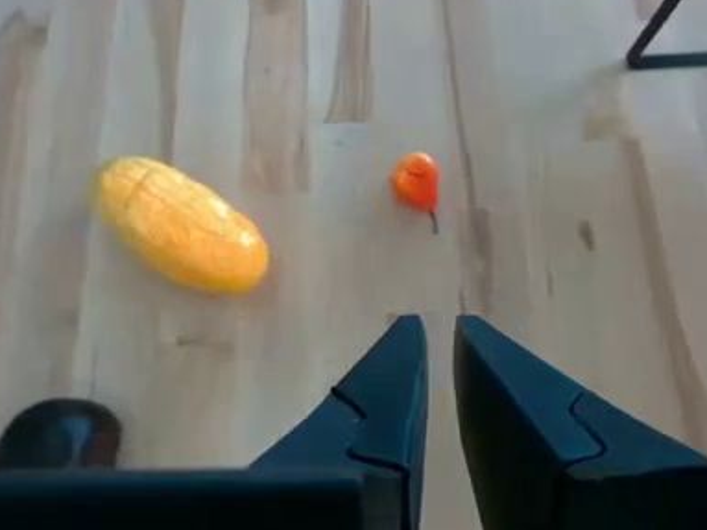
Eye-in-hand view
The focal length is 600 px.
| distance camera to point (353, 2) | 42.5 cm |
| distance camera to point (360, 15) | 42.2 cm |
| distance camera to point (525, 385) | 7.6 cm |
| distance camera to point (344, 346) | 34.8 cm |
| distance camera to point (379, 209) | 37.5 cm |
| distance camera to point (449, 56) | 41.0 cm |
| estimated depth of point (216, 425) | 33.5 cm |
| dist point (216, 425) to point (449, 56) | 28.1 cm |
